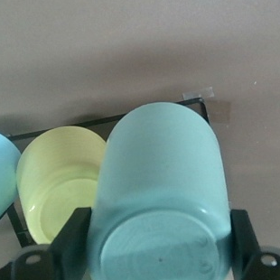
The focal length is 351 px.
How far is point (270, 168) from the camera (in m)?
0.373
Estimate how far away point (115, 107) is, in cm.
35.0
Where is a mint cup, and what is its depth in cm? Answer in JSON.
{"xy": [157, 219], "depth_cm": 12.5}
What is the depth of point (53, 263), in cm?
11.5
